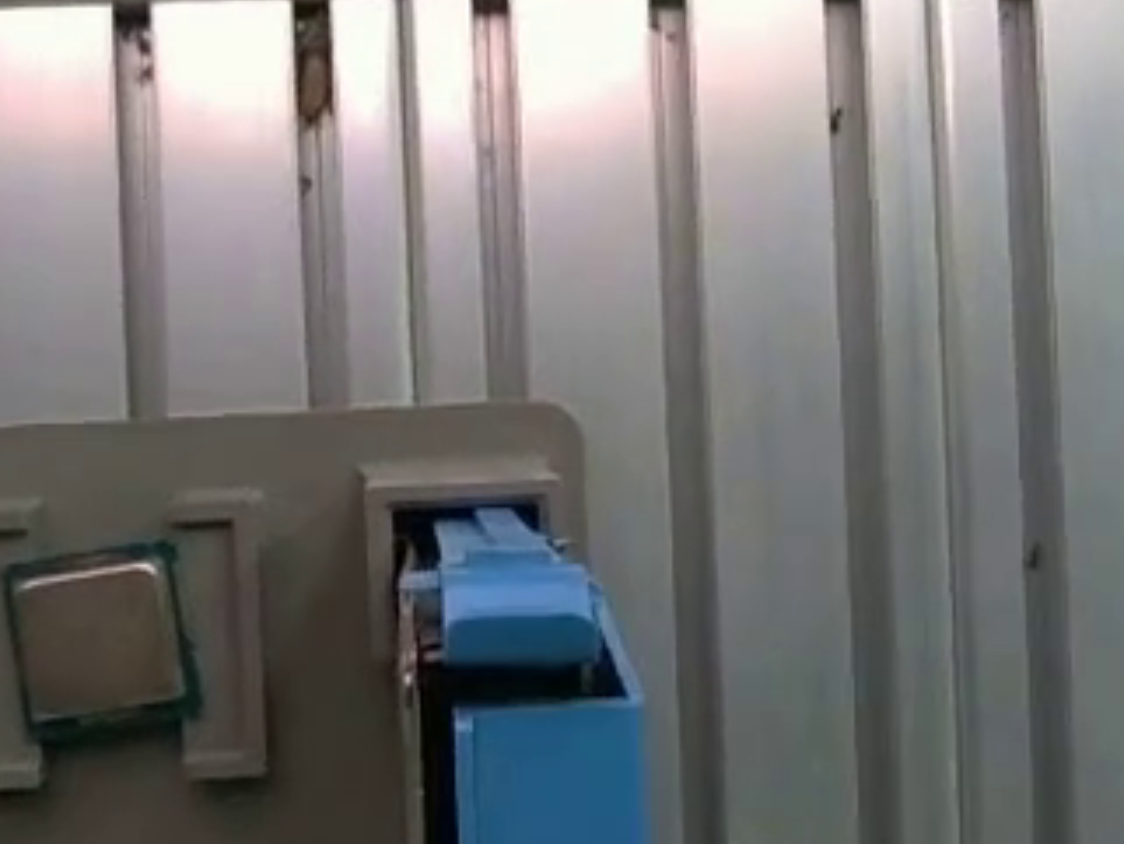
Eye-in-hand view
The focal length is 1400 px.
Kindly provide the distance between the disk located at (x=544, y=772) and the small square processor chip located at (x=99, y=642). 16.0cm
Camera-to-small square processor chip range? 28.7cm
How much jaw opening does the small square processor chip require? 3.5cm
